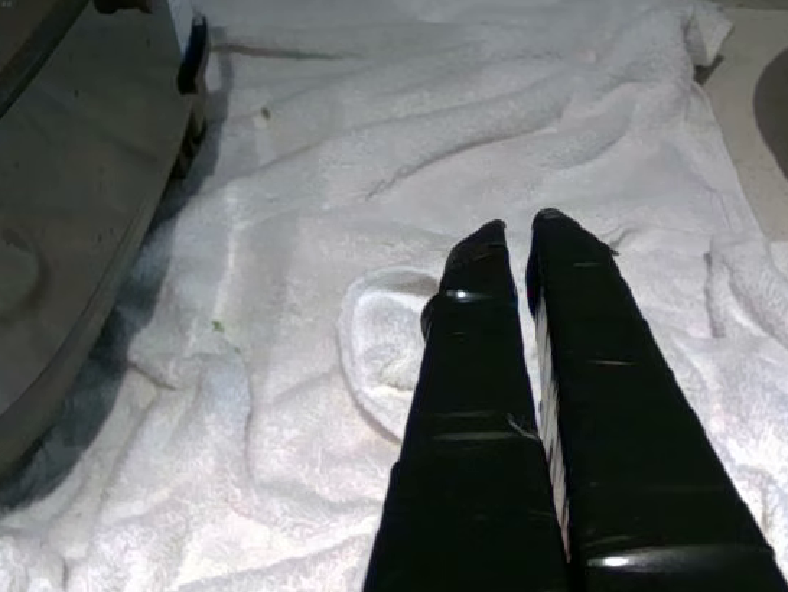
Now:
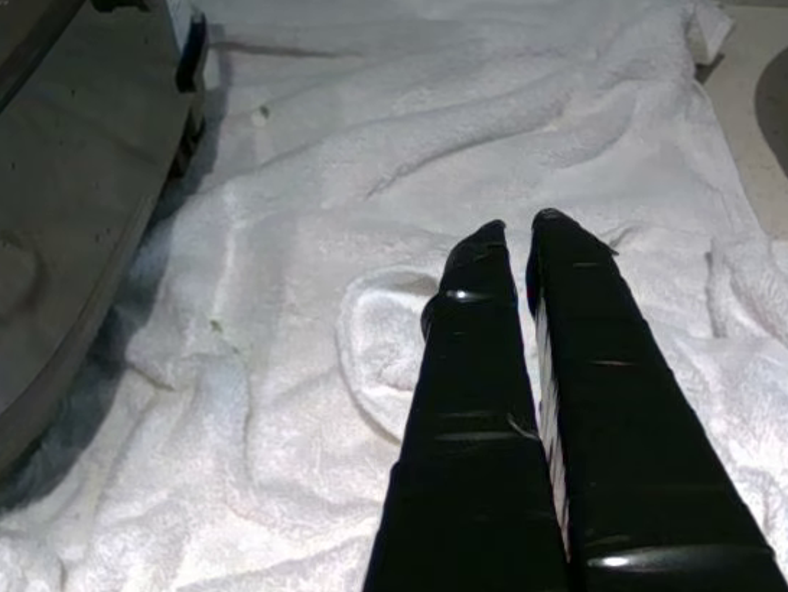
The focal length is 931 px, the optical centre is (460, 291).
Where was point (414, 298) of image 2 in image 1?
[415, 298]
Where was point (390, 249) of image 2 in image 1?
[391, 249]
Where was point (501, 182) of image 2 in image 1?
[501, 184]
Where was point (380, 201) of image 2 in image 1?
[380, 202]
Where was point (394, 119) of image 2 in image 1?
[395, 120]
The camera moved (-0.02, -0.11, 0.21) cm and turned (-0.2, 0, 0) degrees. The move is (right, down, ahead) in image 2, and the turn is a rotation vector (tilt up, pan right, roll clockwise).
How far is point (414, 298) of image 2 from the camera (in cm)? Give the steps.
Same point in image 1: (415, 298)
Lens distortion: small
With the camera's turn undone = (415, 298) rotated by (0.2, 0, 0) degrees = (415, 295)
Parallax in y = 295 - 298 = -3 px, too small to triangulate
Depth by eye ≈ 38.7 cm
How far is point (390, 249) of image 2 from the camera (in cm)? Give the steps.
Same point in image 1: (391, 249)
Lens distortion: small
With the camera's turn undone = (391, 249) rotated by (0.2, 0, 0) degrees = (391, 246)
Parallax in y = 246 - 249 = -3 px, too small to triangulate
Depth by eye ≈ 41.5 cm
